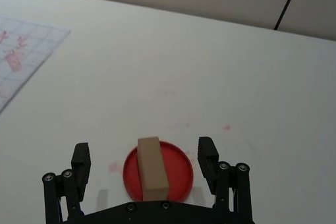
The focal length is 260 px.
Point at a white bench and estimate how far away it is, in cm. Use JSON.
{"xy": [124, 54], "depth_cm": 36.1}
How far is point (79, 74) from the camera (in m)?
0.332
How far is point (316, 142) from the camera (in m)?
0.282
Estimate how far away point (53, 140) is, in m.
0.266
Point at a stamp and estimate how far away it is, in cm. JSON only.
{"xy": [151, 170], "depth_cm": 20.5}
